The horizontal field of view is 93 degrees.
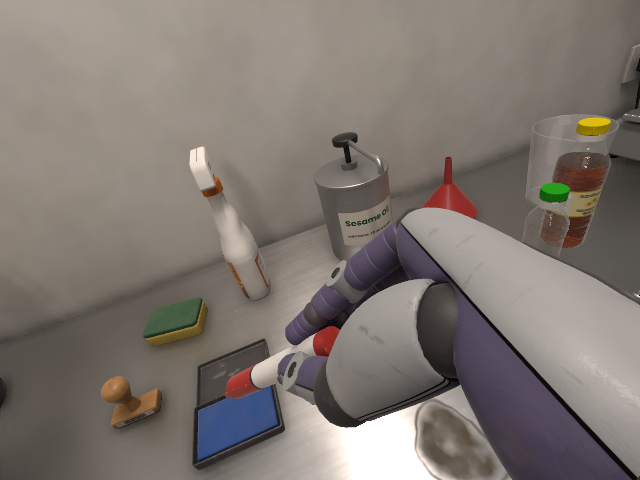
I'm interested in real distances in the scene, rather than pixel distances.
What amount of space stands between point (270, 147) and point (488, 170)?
1.785 ft

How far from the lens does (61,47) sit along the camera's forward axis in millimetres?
441

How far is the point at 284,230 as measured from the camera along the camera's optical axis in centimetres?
70.9

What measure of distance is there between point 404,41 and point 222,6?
1.088 ft

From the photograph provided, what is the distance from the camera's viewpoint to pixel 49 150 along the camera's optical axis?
0.497m

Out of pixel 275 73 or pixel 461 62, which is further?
pixel 461 62

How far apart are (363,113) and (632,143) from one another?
1.839 ft

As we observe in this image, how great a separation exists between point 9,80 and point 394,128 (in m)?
0.653

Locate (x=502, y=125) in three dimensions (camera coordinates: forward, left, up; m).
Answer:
(0.749, -0.449, 0.282)

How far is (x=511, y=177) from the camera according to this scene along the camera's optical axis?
0.713 metres

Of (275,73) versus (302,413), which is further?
(275,73)

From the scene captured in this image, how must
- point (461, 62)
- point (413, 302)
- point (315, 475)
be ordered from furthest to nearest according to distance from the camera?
point (461, 62) → point (315, 475) → point (413, 302)

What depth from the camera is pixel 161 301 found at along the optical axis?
2.062 ft

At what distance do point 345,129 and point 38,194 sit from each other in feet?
1.866

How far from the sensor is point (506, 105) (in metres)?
0.724

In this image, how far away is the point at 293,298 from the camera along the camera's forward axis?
0.551m

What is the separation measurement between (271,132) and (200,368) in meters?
0.434

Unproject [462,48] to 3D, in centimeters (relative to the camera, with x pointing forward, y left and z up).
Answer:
(62.2, -29.2, 39.2)

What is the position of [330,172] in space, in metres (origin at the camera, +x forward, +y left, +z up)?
(0.536, -0.019, 0.119)

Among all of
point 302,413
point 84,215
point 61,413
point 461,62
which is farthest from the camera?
point 461,62

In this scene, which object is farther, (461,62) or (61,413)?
(461,62)

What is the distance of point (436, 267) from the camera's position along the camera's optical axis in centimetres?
8.8

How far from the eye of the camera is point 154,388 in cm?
46.2
